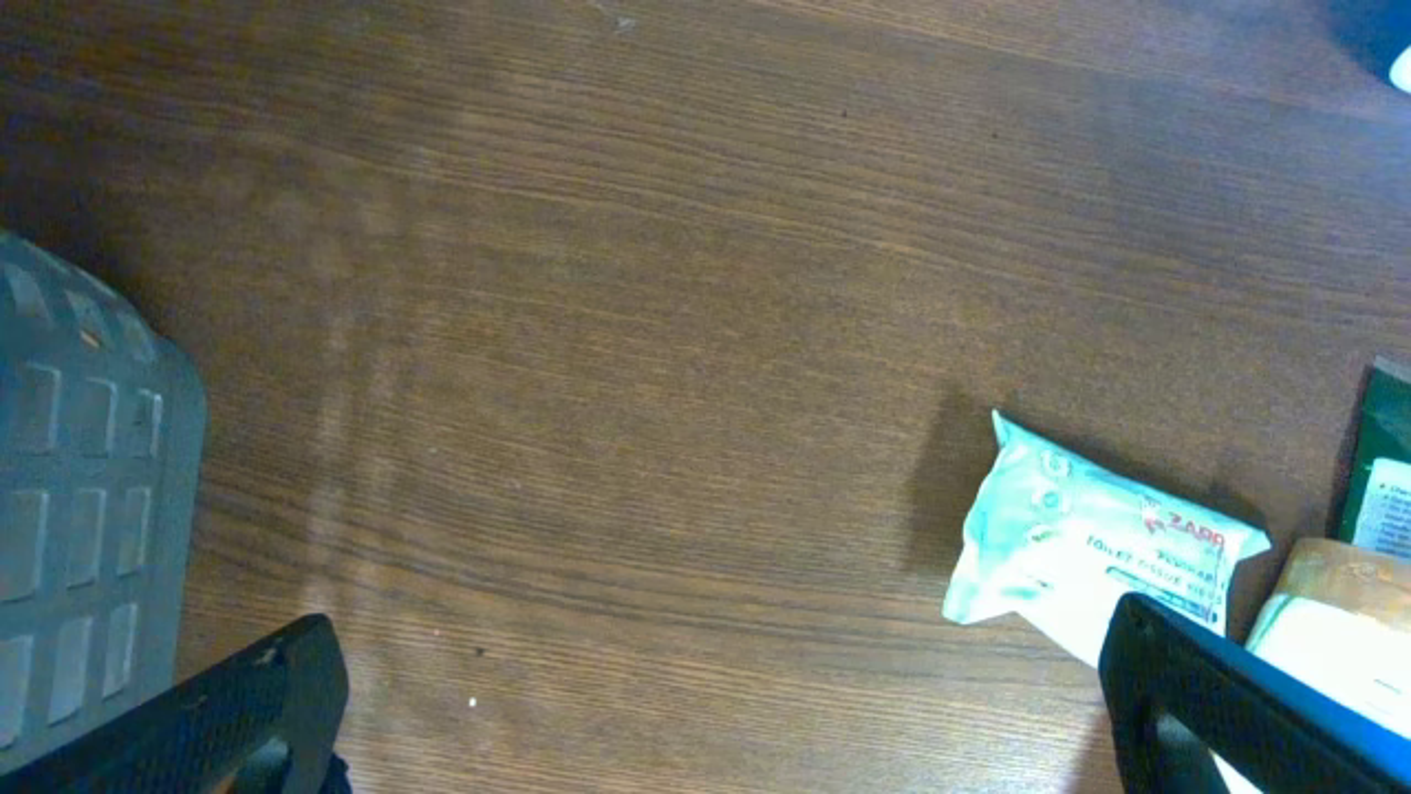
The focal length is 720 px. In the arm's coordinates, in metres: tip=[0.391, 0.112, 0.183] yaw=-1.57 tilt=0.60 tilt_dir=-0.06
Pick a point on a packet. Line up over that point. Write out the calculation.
Packet: pixel (1081, 537)
Going straight down, the gripper lands at: (681, 552)
Offset right in the image ≈ 0.147 m
Offset up in the image ≈ 0.009 m
Image right, in the arm's axes = (cos(yaw), sin(yaw)) = (cos(-1.57), sin(-1.57)) = (0.001, -1.000)
Image up, in the arm's axes = (-sin(yaw), cos(yaw)) = (1.000, 0.001)
Move = offset right * image right + offset up * image up = 0.147 * (0.001, -1.000) + 0.009 * (1.000, 0.001) = (0.009, -0.147) m
Goal = tip + move = (0.391, 0.112) + (0.009, -0.147) = (0.400, -0.035) m
Length of the move = sqrt(0.009^2 + (-0.147)^2) = 0.147 m
Already lined up (within 0.02 m)? 0.147 >= 0.02, so no
